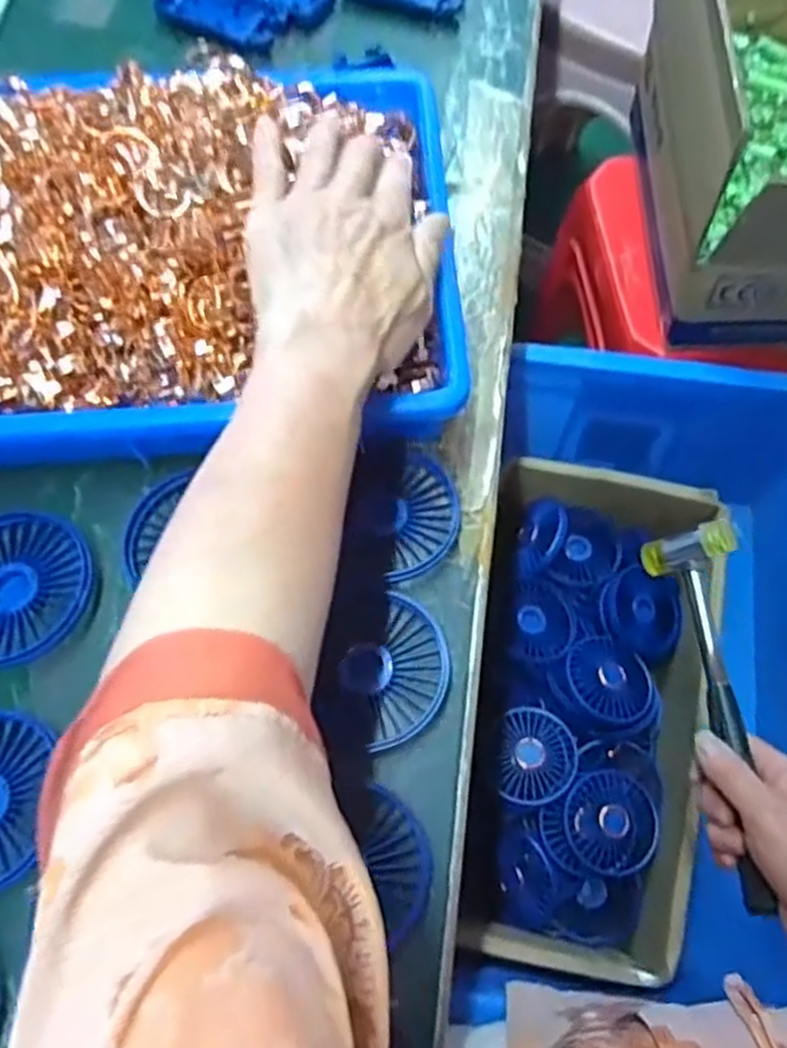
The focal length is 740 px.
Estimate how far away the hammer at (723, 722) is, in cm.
46.8
